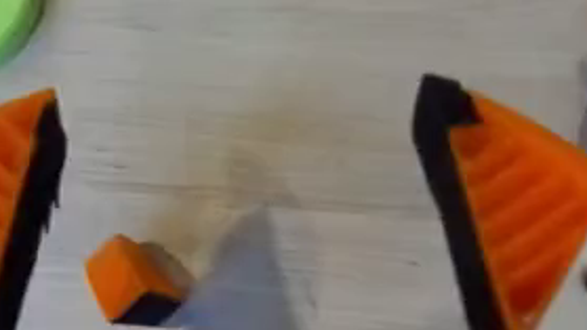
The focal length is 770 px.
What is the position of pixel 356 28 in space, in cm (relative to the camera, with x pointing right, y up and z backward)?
(3.3, 7.3, -41.2)

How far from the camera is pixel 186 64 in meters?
0.41

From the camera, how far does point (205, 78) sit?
1.341 feet

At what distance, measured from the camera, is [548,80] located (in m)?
0.40

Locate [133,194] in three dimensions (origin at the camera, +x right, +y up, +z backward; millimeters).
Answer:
(-83, -15, -397)

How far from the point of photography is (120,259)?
0.31 metres

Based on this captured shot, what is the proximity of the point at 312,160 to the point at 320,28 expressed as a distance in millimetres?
73

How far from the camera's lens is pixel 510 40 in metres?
0.41

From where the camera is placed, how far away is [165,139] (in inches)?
15.84

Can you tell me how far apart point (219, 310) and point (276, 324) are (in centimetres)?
2.8

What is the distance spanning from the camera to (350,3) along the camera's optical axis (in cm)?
41.6

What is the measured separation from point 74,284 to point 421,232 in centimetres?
17.5

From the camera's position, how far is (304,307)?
38.1 cm

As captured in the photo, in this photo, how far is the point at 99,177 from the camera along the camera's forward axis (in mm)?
399

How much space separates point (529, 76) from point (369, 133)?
86mm

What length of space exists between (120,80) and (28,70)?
5.4 cm

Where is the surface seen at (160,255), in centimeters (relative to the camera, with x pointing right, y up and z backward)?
(-6.4, -4.3, -37.1)

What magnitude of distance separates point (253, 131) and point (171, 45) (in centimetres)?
6.7
